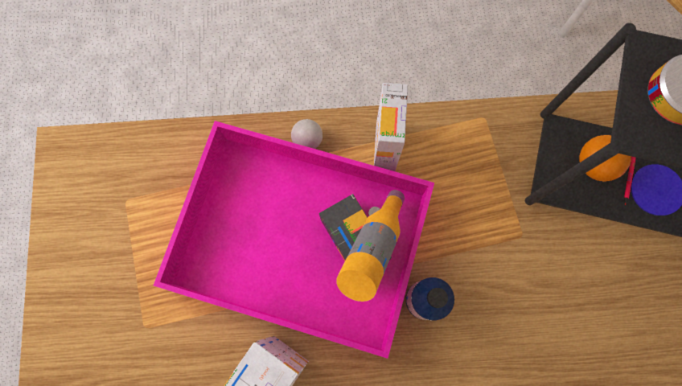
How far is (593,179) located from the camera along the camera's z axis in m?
0.959

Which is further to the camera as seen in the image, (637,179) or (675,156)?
(637,179)

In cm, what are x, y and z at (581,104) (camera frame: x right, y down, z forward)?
(46.1, -17.1, 100.2)

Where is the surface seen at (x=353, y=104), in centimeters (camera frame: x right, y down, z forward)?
(4.4, -31.0, 182.3)

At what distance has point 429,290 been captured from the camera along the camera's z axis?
0.806 meters

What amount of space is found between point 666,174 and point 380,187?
0.524 metres

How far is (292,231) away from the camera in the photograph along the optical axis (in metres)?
0.949

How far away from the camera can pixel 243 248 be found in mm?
943

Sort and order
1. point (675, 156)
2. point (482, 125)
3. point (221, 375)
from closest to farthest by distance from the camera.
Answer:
point (675, 156) < point (221, 375) < point (482, 125)

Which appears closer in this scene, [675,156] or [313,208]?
[675,156]

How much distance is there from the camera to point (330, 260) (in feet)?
3.073

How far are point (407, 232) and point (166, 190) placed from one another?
452 mm

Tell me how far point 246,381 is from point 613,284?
0.655m

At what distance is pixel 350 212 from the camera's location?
0.885 meters

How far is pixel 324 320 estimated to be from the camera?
2.995ft

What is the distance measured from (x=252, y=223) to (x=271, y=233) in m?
0.039

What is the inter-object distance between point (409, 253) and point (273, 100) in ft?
3.612

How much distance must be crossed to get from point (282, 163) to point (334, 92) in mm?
909

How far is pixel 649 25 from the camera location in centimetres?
187.9

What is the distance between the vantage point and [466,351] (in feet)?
2.959

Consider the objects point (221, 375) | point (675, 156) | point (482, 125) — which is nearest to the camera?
point (675, 156)

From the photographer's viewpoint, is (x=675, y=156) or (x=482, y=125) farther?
(x=482, y=125)

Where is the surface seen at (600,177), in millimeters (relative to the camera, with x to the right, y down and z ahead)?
(454, -27, 913)
